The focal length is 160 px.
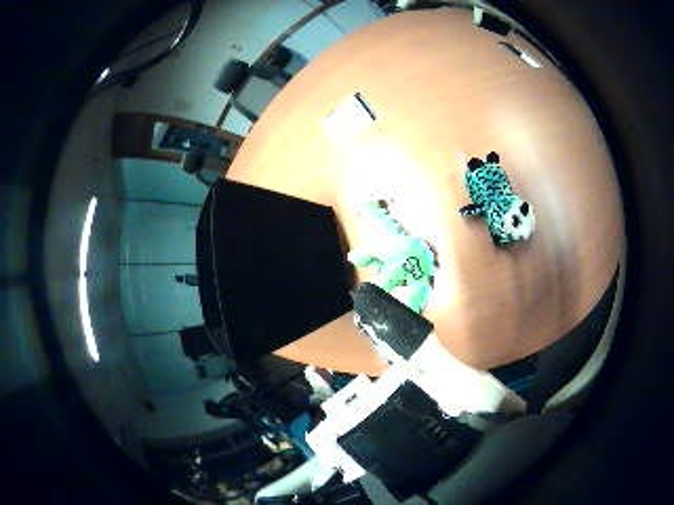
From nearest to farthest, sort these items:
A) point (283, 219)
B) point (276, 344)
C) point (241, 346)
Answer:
point (241, 346), point (276, 344), point (283, 219)

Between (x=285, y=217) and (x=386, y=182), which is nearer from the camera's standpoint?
(x=285, y=217)

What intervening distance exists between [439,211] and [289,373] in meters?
2.65

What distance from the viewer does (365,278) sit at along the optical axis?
0.35 meters

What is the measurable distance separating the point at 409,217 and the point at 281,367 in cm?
274.6

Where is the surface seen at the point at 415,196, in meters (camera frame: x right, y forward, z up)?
(0.160, 0.284, 0.102)

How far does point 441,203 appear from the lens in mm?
255

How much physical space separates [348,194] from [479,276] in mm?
331

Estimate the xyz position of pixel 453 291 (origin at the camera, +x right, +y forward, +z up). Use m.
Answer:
(0.216, 0.240, -0.079)

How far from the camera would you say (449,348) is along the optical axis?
0.23 meters

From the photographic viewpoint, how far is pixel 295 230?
291 millimetres

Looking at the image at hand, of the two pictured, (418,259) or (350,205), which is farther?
(350,205)

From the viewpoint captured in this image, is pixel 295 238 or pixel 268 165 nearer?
pixel 295 238

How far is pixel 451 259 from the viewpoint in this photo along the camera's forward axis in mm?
245

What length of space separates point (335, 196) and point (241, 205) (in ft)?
0.82

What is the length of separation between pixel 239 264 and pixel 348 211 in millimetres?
272

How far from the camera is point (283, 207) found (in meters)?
0.28

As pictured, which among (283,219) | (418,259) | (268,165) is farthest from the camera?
(268,165)

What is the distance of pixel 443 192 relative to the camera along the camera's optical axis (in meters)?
0.25

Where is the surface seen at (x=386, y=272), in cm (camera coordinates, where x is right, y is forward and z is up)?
(8.4, 25.1, -4.0)

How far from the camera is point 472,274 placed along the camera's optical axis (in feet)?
0.72

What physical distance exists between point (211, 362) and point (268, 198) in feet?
12.23

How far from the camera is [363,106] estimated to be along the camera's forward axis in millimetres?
350
